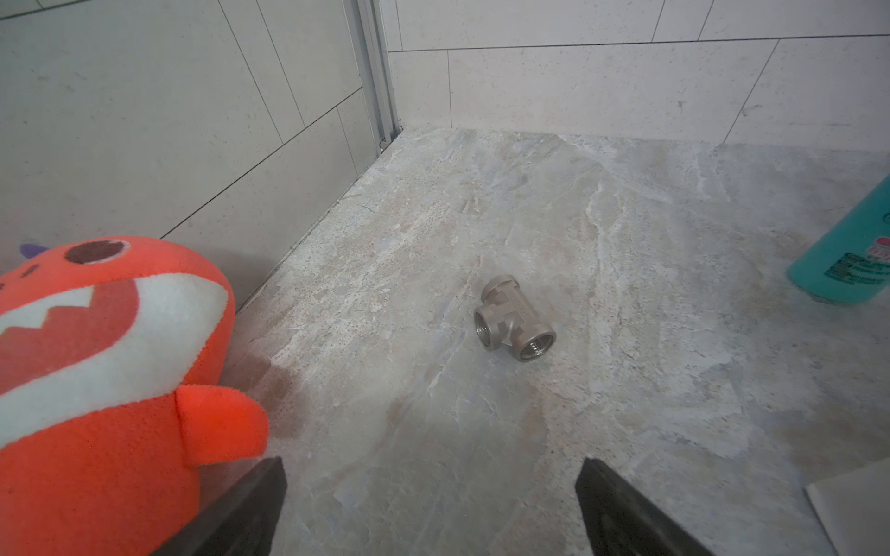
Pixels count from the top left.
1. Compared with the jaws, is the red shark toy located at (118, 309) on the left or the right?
Left!
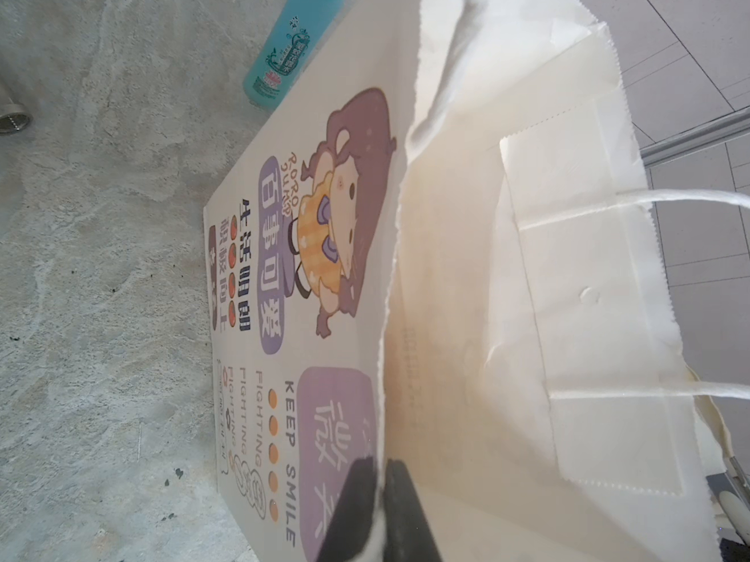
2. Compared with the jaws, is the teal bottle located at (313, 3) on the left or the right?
Left!
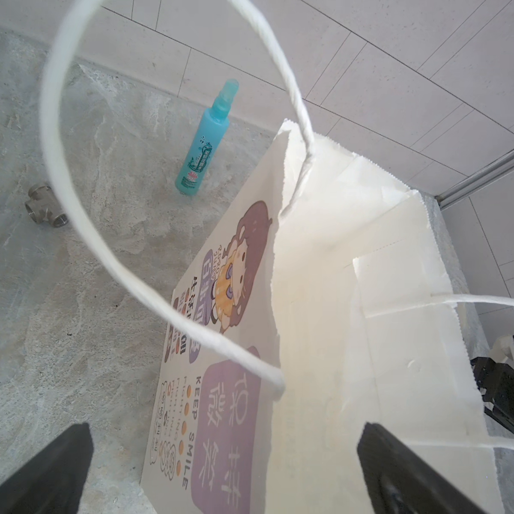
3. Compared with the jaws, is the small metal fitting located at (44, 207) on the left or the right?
Left!
